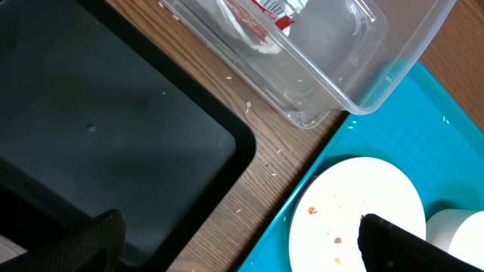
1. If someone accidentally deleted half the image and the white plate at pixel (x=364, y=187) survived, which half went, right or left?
Left
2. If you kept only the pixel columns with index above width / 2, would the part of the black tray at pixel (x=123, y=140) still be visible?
No
